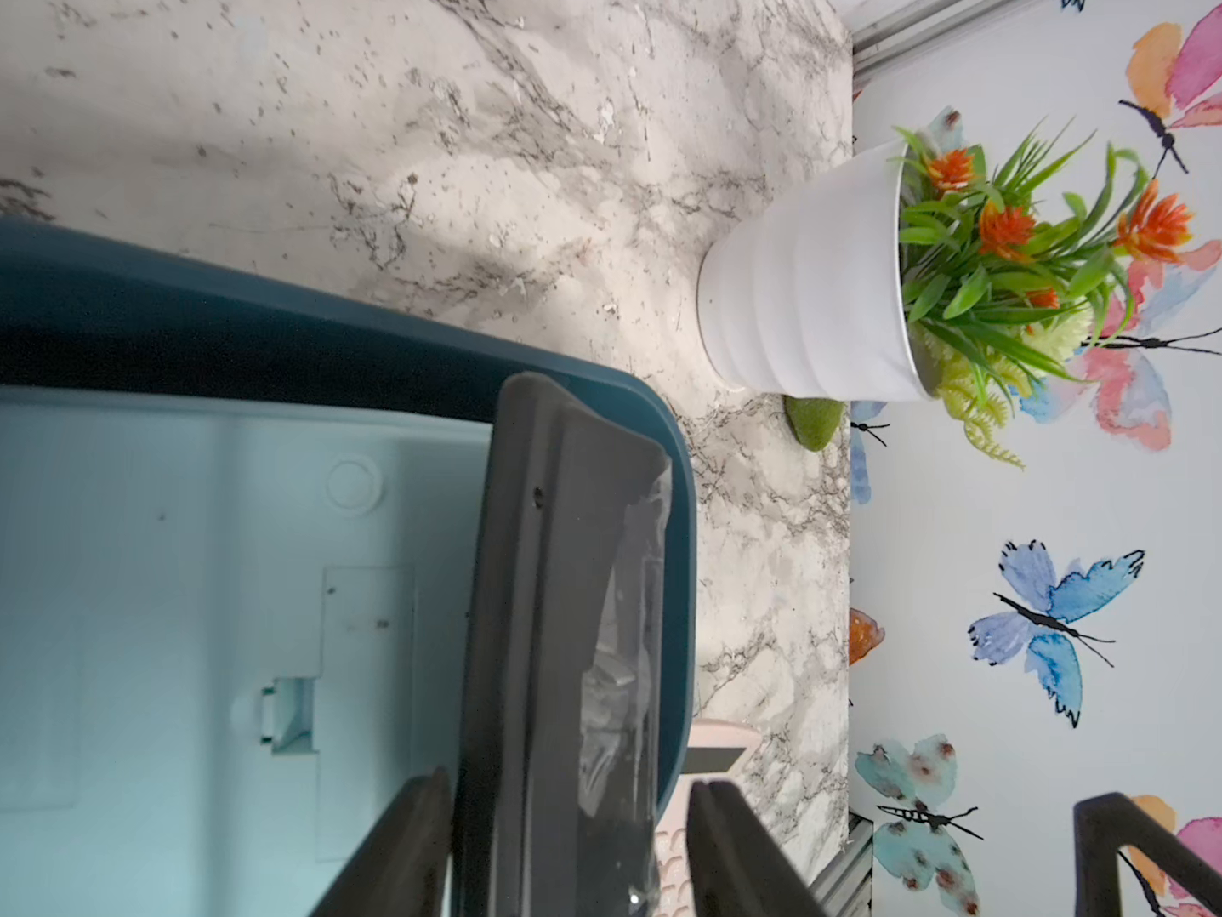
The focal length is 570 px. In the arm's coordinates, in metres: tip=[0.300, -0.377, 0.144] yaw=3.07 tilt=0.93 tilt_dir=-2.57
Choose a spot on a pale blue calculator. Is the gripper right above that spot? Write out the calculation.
Pale blue calculator: at (94, 626)
Going straight down, the gripper lands at: (436, 742)
Error right in the image ~ -0.052 m
Error up in the image ~ 0.025 m
Image right, in the arm's axes = (cos(yaw), sin(yaw)) = (cos(3.07), sin(3.07)) = (-0.997, 0.072)
Image up, in the arm's axes = (-sin(yaw), cos(yaw)) = (-0.072, -0.997)
Move = error right * image right + error up * image up = -0.052 * (-0.997, 0.072) + 0.025 * (-0.072, -0.997) = (0.050, -0.029) m
New position = tip + move = (0.300, -0.377) + (0.050, -0.029) = (0.350, -0.406) m
Distance to move = sqrt(0.050**2 + (-0.029)**2) = 0.058 m
Lined up (within 0.02 m)? 0.058 >= 0.02, so no
